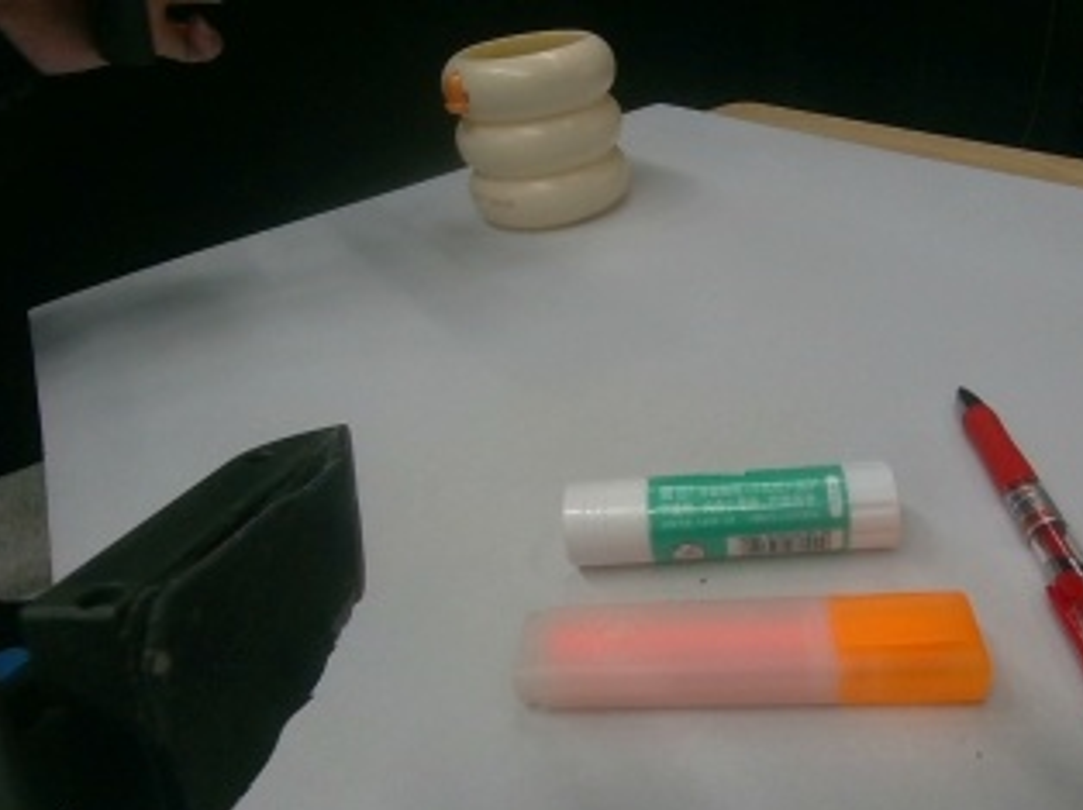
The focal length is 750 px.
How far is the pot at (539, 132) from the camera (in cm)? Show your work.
Actual size ~ 9.9 cm
Edges: (456, 142), (620, 120)
Apparent size = sqrt((620 - 456)**2 + (142 - 120)**2) = 165 px
Distance from the camera = focal length * actual size / apparent size = 750 * 9.9 / 165 = 45.0 cm
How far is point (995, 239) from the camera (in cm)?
37.7
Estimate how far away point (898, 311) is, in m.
0.331
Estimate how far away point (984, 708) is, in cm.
17.8
